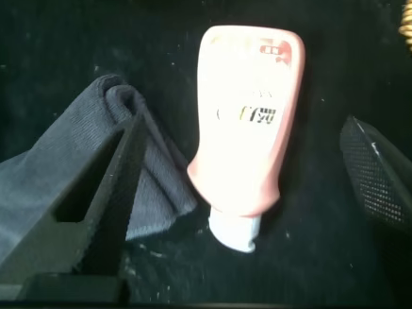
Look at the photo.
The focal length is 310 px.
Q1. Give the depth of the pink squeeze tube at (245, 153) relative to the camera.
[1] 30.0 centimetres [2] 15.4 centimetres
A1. 2

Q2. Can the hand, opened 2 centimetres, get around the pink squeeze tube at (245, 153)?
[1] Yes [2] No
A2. 2

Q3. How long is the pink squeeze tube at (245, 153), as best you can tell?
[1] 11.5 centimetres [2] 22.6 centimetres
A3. 1

